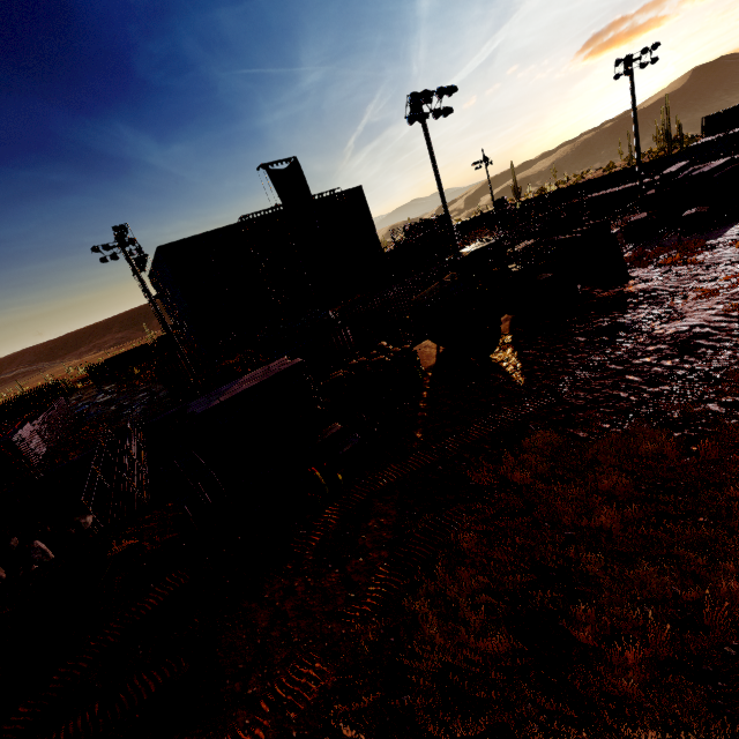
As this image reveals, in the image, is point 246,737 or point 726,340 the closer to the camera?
point 246,737

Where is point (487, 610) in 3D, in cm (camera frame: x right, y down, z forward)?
(196, 398, 611)

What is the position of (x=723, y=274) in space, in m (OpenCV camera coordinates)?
(14.50, -3.90, 15.14)

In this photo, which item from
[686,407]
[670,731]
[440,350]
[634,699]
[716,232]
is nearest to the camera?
[670,731]

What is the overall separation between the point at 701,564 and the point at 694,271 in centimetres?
1554

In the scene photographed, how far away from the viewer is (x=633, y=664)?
495 cm

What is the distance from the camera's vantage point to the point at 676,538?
6254mm

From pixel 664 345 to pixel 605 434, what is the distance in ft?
17.4

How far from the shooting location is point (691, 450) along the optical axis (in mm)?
7746

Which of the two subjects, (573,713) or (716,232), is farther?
(716,232)

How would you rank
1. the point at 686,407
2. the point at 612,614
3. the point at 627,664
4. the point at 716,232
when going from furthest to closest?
1. the point at 716,232
2. the point at 686,407
3. the point at 612,614
4. the point at 627,664

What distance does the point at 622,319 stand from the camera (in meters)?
14.5

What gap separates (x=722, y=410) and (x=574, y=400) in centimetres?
314

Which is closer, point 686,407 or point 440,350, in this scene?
point 686,407

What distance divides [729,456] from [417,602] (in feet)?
22.3

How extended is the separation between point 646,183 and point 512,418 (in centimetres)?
5726

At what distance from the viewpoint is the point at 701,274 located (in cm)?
1589

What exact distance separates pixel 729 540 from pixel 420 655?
528 cm

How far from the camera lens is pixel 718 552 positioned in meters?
5.87

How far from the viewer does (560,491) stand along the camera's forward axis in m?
7.89

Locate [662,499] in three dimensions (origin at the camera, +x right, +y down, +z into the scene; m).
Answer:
(5.53, 2.46, 6.98)

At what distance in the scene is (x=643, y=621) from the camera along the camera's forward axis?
5281mm

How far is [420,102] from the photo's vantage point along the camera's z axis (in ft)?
56.7
